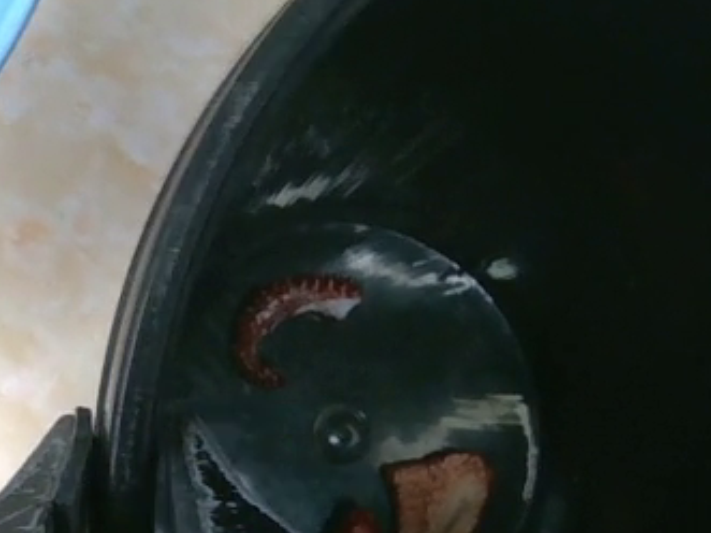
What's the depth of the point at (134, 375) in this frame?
Approximately 0.115m.

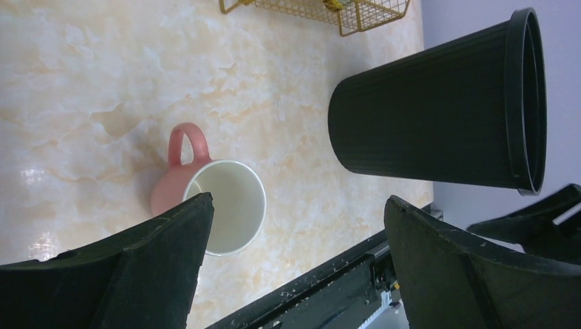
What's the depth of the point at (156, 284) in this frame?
Approximately 0.092m.

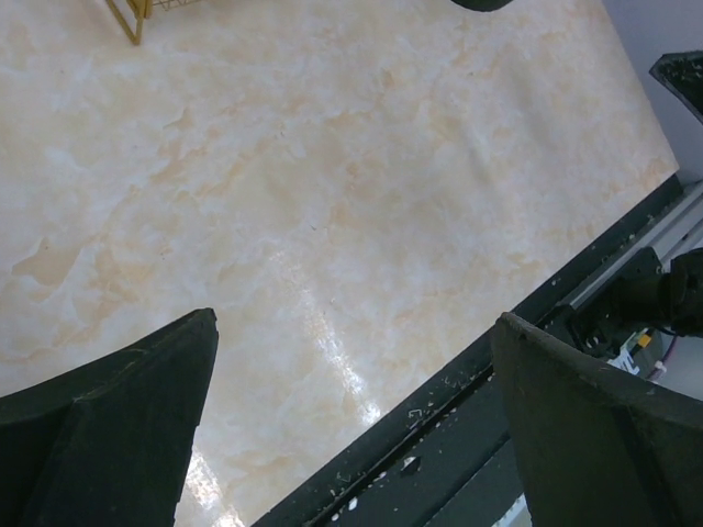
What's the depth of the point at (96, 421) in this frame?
Approximately 0.082m.

